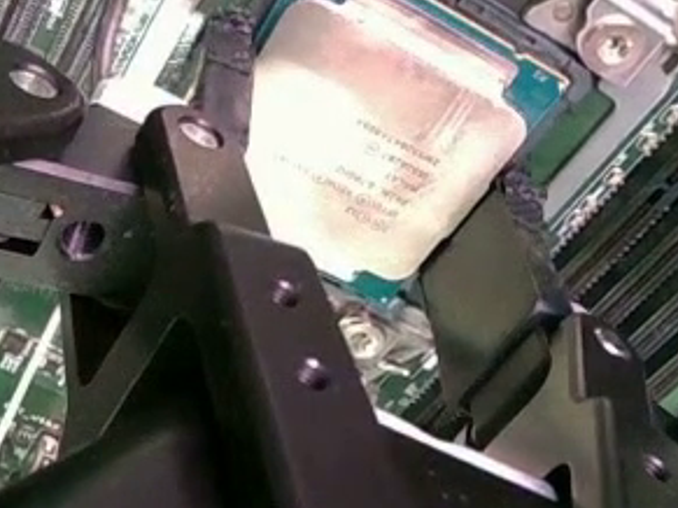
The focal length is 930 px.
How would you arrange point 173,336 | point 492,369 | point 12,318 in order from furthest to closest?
point 12,318, point 492,369, point 173,336

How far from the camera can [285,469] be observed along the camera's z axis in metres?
0.068

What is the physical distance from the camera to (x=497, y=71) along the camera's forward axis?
0.140 metres

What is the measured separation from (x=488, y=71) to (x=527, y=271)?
31mm

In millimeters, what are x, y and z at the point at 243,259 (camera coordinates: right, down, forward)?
(-9, 0, 85)

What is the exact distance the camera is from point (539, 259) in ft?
0.438

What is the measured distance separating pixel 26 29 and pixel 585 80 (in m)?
0.088

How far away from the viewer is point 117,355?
9.9cm

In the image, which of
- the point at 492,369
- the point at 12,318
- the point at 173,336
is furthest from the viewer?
the point at 12,318

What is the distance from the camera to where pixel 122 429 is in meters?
0.075

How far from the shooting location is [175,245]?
9.3cm

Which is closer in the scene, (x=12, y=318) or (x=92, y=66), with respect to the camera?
(x=92, y=66)

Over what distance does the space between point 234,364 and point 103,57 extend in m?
0.086

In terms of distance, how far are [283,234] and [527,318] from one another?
4.8 cm

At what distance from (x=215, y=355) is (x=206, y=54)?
0.193ft

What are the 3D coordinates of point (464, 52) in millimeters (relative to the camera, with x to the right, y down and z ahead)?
(19, -30, 137)

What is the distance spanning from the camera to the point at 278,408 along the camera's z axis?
7.2 centimetres

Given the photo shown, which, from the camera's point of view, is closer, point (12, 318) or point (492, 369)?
point (492, 369)

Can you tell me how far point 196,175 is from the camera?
0.100 metres

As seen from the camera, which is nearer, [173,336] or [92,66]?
[173,336]

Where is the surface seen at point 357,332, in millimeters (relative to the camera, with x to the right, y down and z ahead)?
(3, 14, 173)

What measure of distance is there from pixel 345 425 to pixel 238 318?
1.3 centimetres

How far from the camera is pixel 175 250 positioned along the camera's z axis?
0.093 m
